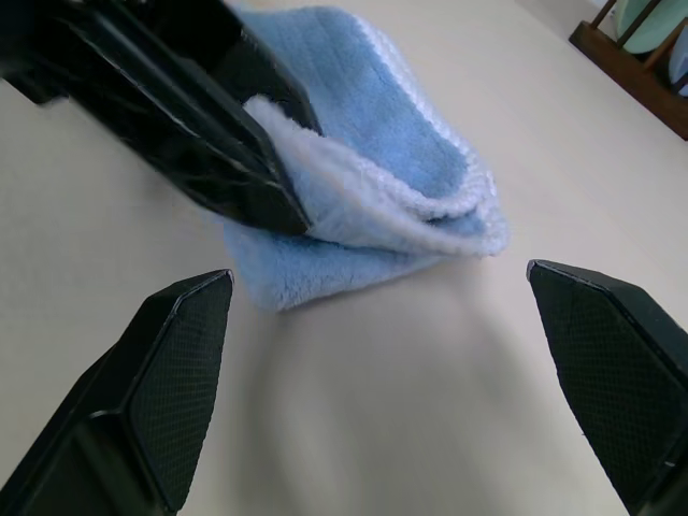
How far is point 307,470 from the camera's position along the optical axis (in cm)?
12.0

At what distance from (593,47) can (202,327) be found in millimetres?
503

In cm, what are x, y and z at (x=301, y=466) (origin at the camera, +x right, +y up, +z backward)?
(-1.1, -5.9, -12.0)

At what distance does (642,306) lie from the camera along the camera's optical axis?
70 millimetres

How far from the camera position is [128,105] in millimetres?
95

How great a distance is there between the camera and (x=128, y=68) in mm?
91

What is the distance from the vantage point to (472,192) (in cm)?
15.5

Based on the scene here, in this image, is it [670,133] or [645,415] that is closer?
[645,415]

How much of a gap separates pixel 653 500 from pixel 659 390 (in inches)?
0.67

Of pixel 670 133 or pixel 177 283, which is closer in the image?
pixel 177 283

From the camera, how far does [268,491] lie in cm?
11.3

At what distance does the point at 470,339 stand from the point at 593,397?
3.06 inches

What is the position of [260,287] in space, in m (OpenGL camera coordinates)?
(-0.025, -0.009, -0.135)

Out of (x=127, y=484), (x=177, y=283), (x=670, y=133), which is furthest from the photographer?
(x=670, y=133)

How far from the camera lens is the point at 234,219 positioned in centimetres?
12.0

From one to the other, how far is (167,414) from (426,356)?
0.100 meters

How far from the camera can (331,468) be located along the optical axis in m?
0.122
